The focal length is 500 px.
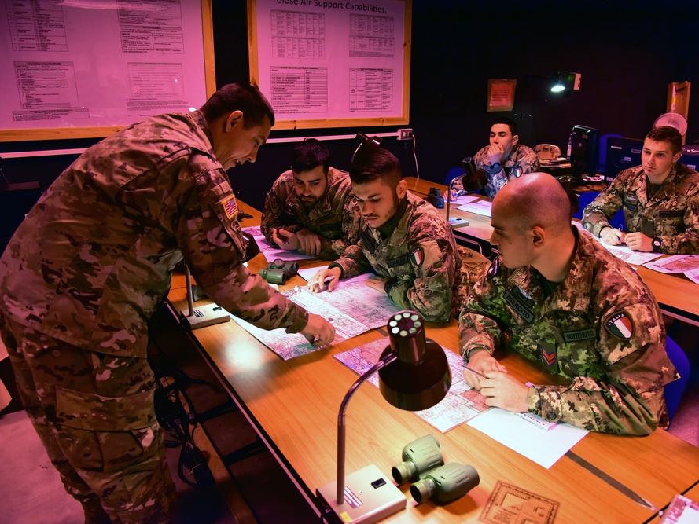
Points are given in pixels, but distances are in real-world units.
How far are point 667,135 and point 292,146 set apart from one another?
99.3 inches

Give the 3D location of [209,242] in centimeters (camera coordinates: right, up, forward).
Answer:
(-34, 5, 124)

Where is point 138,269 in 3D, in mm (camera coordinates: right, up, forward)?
(-532, -20, 1281)

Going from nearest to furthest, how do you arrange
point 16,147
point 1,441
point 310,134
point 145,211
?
point 145,211 → point 1,441 → point 16,147 → point 310,134

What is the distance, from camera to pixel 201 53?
3393 millimetres

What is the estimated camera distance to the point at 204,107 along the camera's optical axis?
4.86 ft

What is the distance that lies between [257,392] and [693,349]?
283 cm

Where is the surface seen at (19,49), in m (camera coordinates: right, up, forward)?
(-1.85, 1.19, 2.86)

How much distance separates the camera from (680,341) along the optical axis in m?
3.11

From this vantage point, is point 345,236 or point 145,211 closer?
point 145,211

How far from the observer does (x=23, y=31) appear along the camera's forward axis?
2.85 m

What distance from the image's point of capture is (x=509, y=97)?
505 cm

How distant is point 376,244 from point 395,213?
0.60ft

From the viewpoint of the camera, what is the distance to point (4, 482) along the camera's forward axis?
225 centimetres

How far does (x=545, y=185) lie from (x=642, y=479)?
74cm

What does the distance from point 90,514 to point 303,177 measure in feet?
5.50

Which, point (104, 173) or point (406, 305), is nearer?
point (104, 173)

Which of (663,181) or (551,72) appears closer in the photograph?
(663,181)

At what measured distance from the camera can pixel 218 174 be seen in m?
1.26

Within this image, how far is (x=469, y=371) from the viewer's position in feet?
4.68

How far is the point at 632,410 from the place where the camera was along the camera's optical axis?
1.19m

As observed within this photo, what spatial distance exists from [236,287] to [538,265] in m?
0.83

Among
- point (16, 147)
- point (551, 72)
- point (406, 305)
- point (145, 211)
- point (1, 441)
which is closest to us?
point (145, 211)
